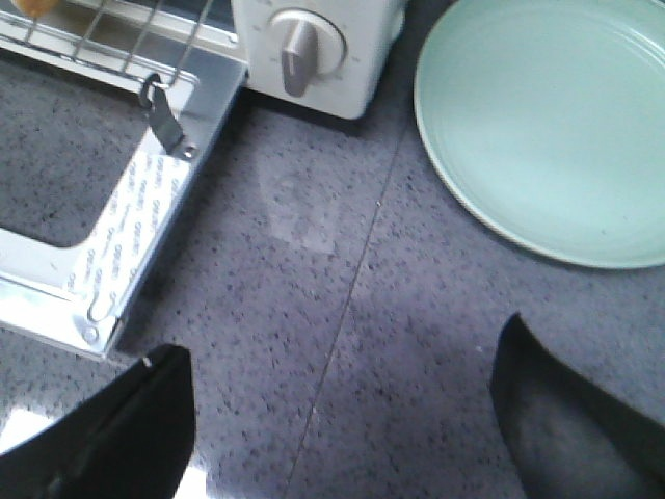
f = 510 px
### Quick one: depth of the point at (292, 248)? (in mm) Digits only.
279

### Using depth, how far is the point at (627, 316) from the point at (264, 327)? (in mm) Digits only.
194

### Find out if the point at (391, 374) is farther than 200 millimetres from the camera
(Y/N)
Y

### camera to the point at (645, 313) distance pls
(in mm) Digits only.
279

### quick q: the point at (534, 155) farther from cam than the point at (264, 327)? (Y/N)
Y

